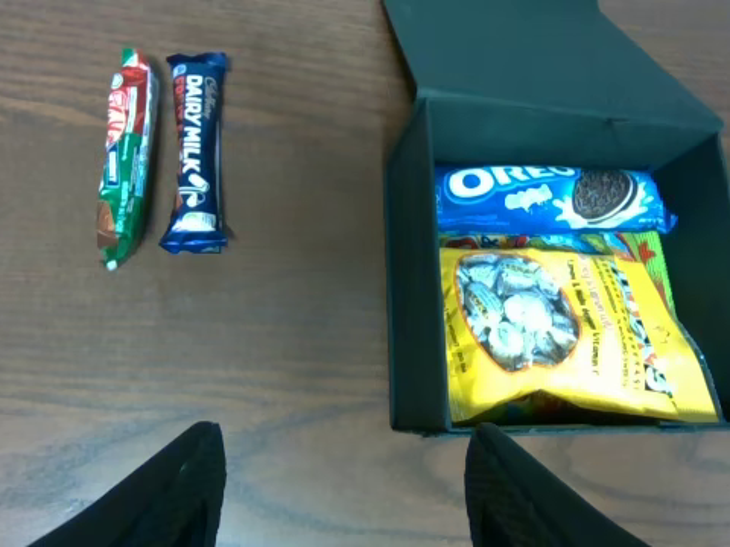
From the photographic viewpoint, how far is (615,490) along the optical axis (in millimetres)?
323

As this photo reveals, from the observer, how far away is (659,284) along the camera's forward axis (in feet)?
1.100

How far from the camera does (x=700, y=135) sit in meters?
0.324

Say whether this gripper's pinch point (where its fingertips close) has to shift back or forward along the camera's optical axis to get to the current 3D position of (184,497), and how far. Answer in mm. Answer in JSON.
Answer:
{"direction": "back", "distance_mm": 22}

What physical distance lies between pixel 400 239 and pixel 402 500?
0.511ft

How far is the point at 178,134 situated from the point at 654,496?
15.05 inches

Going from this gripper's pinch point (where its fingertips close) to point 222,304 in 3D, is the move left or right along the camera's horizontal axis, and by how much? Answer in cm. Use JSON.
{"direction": "left", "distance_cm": 8.1}

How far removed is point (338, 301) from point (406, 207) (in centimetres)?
7.3

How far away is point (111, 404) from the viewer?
26.9 centimetres

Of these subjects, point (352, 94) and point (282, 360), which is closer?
point (282, 360)

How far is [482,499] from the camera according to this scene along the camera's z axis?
86mm

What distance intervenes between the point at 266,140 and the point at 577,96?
199 mm

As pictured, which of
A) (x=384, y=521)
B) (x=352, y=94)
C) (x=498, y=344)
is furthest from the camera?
(x=352, y=94)

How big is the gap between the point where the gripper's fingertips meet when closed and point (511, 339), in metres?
0.192

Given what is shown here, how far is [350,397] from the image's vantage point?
0.986 ft

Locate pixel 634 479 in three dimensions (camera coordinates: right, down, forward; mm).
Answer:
(175, 134, 328)

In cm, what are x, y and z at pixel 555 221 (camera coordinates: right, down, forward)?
(12.3, -3.4, 32.5)

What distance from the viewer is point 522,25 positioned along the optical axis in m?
0.376

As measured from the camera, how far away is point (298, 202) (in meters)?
0.327

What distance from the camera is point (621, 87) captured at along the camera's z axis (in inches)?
12.90

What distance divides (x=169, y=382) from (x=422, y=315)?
15.0 cm

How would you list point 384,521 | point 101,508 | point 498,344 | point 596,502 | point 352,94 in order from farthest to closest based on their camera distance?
1. point 352,94
2. point 596,502
3. point 384,521
4. point 498,344
5. point 101,508

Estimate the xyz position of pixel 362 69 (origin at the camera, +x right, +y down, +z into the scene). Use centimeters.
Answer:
(-0.2, -15.2, 36.7)

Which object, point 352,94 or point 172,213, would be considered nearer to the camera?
point 172,213

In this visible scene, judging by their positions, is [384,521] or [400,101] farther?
[400,101]

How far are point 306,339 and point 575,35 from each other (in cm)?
30.4

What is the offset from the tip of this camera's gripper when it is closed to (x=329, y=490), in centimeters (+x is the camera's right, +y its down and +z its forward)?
(-1.5, 9.1, 18.9)
